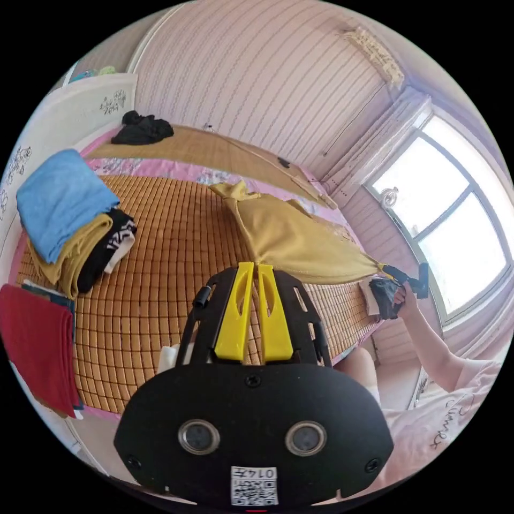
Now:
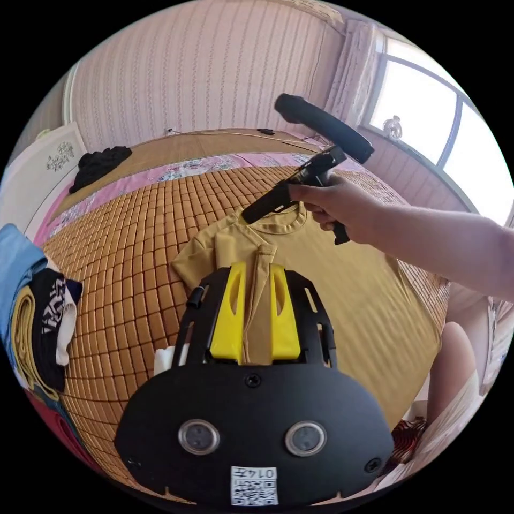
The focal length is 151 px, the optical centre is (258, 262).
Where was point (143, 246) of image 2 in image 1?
[186, 226]
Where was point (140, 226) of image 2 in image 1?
[184, 212]
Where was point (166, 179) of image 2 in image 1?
[202, 182]
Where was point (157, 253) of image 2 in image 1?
[195, 233]
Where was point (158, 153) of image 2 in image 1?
[196, 149]
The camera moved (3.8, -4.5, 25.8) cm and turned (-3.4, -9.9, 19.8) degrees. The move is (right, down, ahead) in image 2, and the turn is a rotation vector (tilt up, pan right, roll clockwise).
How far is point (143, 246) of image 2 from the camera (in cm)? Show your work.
In image 1: (186, 226)
Lens distortion: too large to triangulate
Estimated depth: about 26.1 cm
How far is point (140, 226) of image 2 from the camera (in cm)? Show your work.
In image 1: (184, 212)
Lens distortion: too large to triangulate
Estimated depth: about 28.9 cm
